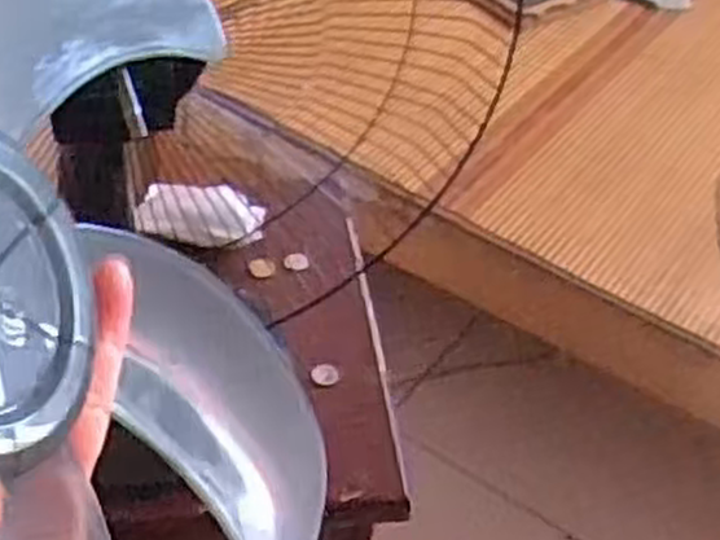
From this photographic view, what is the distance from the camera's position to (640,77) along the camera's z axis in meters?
1.23

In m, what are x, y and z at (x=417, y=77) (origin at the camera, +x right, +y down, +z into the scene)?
(0.031, -0.109, 0.591)

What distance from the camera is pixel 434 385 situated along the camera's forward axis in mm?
1356

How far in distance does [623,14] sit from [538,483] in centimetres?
59.7

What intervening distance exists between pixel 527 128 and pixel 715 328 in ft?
1.13

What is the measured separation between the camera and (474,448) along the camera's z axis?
1.34 metres

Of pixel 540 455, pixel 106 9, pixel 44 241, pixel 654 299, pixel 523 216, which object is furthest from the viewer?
pixel 540 455

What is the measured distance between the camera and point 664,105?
3.948ft

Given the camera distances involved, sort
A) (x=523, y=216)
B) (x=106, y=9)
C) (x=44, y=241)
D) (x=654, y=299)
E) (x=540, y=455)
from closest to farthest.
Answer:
1. (x=44, y=241)
2. (x=106, y=9)
3. (x=654, y=299)
4. (x=523, y=216)
5. (x=540, y=455)

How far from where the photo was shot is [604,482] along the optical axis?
1.26m

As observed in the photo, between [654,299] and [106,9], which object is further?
[654,299]

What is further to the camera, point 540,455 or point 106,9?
point 540,455

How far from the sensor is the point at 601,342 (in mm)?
1134

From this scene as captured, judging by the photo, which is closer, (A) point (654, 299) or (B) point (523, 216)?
(A) point (654, 299)

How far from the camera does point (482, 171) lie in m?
1.07

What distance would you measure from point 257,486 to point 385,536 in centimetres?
108.4

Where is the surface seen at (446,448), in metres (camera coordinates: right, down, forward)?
(0.110, 0.236, 1.354)

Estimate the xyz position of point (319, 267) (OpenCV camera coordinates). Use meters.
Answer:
(-0.035, -0.001, 0.834)

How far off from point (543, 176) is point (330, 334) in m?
0.44

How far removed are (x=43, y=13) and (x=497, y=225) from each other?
0.78 m

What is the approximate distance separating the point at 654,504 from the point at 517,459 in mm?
173

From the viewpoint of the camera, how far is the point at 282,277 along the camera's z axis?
82.9 centimetres

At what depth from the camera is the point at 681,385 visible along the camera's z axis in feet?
3.57
